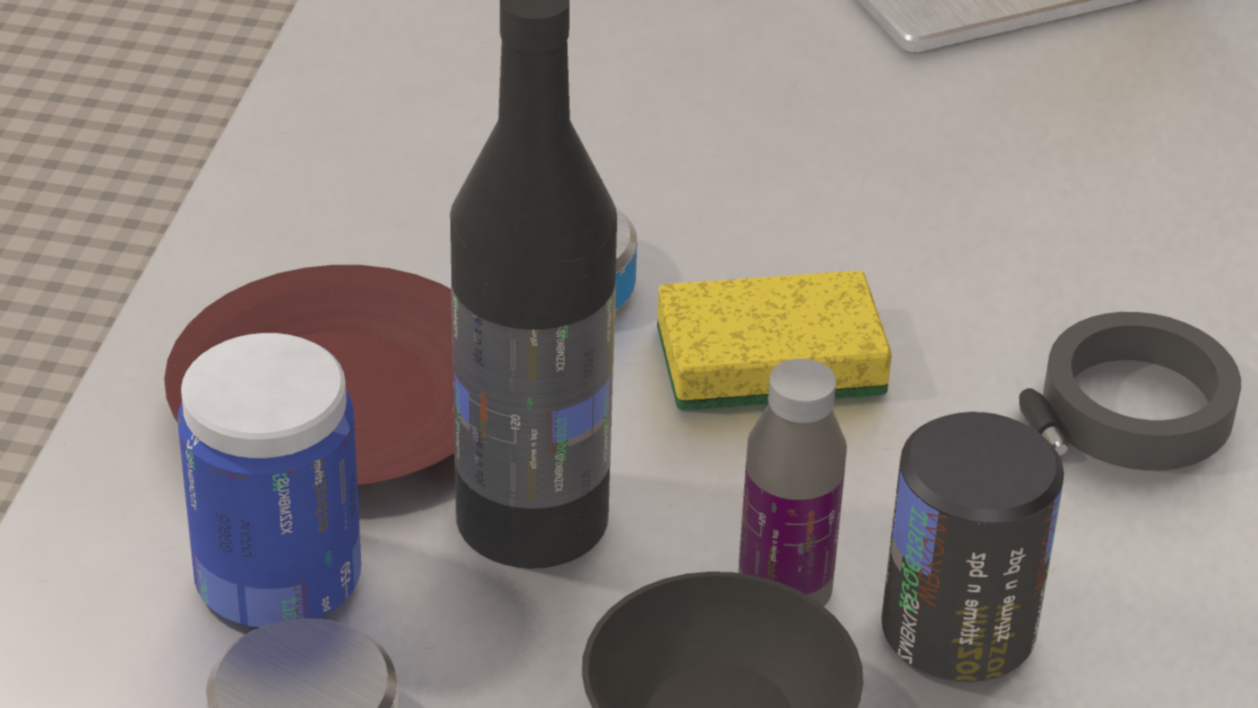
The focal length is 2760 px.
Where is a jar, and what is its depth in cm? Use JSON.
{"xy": [270, 479], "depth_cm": 123.8}
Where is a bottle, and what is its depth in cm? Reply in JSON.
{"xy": [794, 482], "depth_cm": 126.3}
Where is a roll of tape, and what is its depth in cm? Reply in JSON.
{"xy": [1132, 433], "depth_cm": 139.4}
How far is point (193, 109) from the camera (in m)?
3.087
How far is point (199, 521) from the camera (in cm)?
127.3
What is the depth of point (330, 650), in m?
1.247
